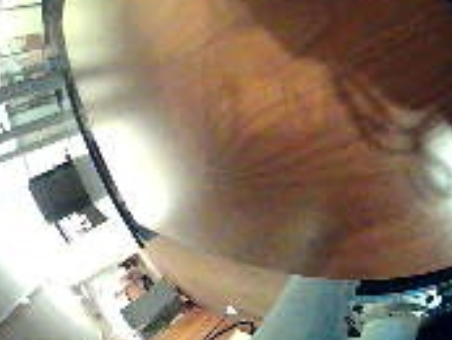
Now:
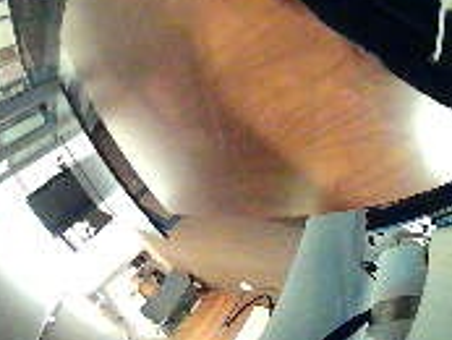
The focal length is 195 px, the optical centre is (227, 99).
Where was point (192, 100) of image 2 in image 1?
[142, 99]
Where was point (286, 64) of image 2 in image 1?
[236, 49]
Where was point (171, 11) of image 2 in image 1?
out of view
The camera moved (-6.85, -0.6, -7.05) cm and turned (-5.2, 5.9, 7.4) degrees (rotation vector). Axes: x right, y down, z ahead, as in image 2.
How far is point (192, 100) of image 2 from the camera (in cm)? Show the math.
In image 1: (142, 99)
Lens distortion: too large to triangulate
Estimated depth ≈ 27.0 cm
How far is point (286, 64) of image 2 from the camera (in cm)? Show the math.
In image 1: (236, 49)
Lens distortion: small
Corrected for the turn = (236, 49) rotated by (5.2, -5.9, -7.4) degrees = (208, 30)
Parallax in x = 208 - 286 = -78 px
Pixels from centre = 208 - 227 = -19 px
Depth = (focal length * move right - pixels from centre * move ahead) / parallax = (195 * (-6.85) - (-19) * (-7.05)) / (-78) = (-1335.75 - 133.95) / (-78) = -1469.7 / (-78) = 18.8 cm
